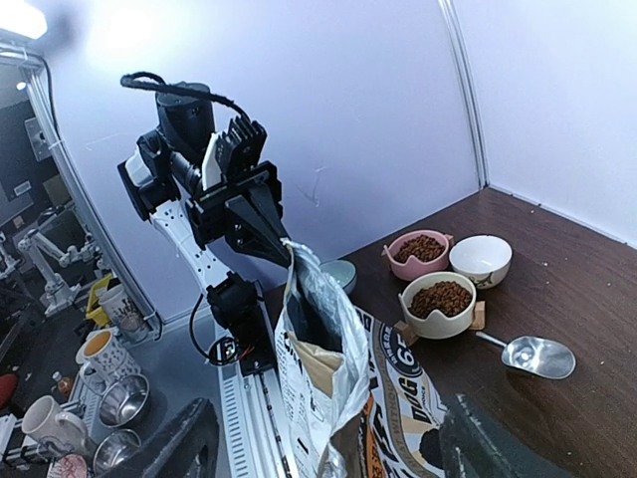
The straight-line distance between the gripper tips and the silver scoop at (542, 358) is 41.5 centimeters.
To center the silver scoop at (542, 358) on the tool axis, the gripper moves 29.1 centimeters to the right and 20.8 centimeters down.
